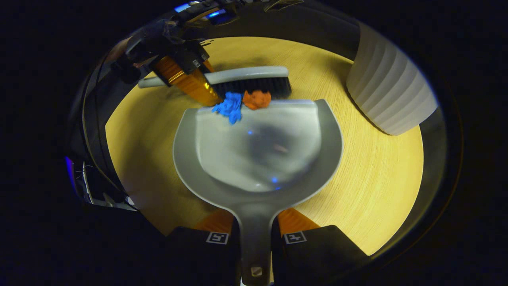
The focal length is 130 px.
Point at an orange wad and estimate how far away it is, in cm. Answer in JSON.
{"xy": [256, 99], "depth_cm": 15.5}
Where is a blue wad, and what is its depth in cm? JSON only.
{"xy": [229, 107], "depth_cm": 16.8}
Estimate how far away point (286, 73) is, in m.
0.14
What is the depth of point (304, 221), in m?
0.08
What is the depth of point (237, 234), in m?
0.07
